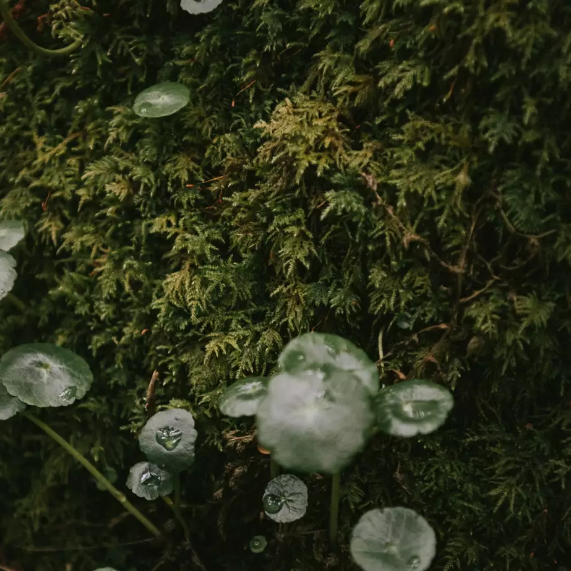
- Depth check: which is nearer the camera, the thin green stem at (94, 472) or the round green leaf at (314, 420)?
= round green leaf
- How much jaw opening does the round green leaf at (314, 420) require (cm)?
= 1.9
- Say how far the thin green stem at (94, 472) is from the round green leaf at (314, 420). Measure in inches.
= 2.0
